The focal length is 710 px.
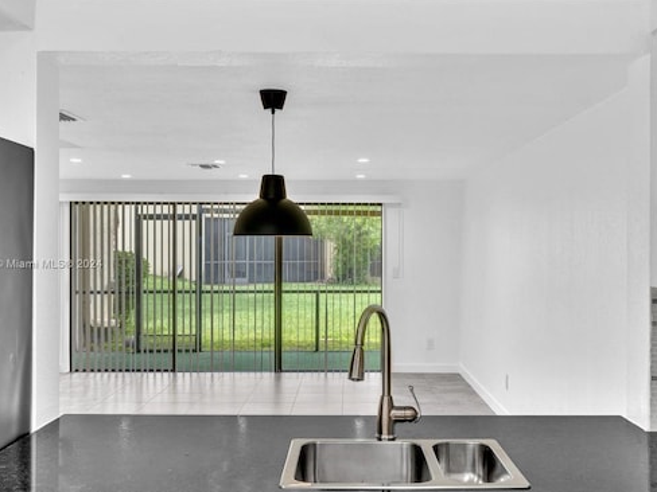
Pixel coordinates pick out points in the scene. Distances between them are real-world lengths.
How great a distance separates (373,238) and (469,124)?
12.9 ft

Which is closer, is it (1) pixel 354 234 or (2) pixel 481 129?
(2) pixel 481 129

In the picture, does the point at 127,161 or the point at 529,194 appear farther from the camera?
the point at 127,161

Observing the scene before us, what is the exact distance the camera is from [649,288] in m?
2.33

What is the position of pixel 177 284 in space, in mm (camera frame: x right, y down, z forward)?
(-1773, 453, 8456)

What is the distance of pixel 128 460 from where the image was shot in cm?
203

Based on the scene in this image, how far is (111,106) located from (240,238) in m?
4.29

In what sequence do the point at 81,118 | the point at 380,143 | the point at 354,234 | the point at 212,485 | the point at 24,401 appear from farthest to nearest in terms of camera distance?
the point at 354,234 → the point at 380,143 → the point at 81,118 → the point at 24,401 → the point at 212,485

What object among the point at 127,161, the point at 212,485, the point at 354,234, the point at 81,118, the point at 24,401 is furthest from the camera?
the point at 354,234

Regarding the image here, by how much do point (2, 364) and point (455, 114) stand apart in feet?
9.63

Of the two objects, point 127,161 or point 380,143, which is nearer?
point 380,143

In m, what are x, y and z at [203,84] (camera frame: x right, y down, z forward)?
(-0.60, -0.78, 3.48)

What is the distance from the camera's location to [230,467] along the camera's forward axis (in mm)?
1948

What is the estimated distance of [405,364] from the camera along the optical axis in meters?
8.26

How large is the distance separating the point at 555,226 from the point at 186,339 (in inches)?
202

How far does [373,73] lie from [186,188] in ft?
17.7

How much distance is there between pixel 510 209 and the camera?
577cm

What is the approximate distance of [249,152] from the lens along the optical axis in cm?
594

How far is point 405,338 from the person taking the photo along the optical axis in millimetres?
8301

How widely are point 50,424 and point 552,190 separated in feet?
11.0

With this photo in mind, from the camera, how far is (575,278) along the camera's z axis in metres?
4.08

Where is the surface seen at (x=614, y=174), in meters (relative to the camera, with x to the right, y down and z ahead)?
(1.43, -0.36, 3.52)

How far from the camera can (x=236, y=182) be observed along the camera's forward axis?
8306 millimetres
